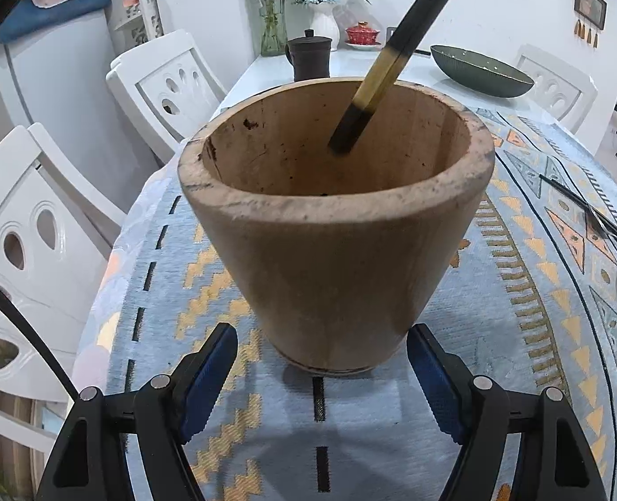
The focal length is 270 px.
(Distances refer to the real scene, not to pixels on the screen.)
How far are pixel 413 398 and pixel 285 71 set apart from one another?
2.285 ft

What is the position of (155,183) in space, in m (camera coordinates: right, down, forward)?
(-0.183, -0.080, 0.288)

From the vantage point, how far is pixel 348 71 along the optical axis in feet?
1.793

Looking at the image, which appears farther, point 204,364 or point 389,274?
point 204,364

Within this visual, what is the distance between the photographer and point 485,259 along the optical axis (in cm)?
18.9

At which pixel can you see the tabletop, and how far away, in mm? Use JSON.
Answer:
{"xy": [492, 349], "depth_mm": 145}

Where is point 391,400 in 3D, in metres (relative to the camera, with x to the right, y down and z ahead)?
(0.046, 0.084, 0.134)

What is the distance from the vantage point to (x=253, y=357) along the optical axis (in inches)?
6.15

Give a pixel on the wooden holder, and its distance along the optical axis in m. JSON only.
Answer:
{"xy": [336, 243], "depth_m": 0.053}

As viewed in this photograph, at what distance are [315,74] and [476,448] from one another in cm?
54.6

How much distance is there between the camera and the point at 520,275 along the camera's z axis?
17.6 cm

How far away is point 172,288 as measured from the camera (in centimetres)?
19.4

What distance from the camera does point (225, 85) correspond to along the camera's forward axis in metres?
0.729

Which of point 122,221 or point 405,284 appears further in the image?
point 122,221

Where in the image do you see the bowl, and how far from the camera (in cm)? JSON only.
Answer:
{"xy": [480, 70], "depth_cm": 38.5}

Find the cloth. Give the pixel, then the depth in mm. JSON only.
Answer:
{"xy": [518, 314], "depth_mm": 156}

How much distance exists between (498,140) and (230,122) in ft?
1.330

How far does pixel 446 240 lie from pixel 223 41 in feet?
2.876

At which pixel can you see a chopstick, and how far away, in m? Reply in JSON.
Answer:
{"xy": [385, 70], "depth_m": 0.076}

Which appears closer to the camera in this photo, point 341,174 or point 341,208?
point 341,208

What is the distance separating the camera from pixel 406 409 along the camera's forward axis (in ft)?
0.426

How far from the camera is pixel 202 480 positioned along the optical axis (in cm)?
10.7
